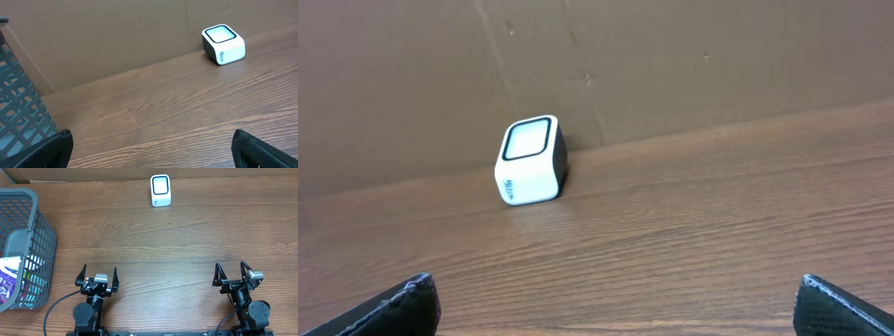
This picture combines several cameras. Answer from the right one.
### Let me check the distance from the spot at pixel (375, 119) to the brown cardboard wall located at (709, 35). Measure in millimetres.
I'd say 658 millimetres.

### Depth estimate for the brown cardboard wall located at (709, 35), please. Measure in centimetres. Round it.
Depth: 54 centimetres.

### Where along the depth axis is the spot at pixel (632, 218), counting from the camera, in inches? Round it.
17 inches or so.

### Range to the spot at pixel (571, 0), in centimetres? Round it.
I'd estimate 56 centimetres.

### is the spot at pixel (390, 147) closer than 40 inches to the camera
Yes

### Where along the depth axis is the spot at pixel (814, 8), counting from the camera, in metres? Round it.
It's 0.49 metres away.

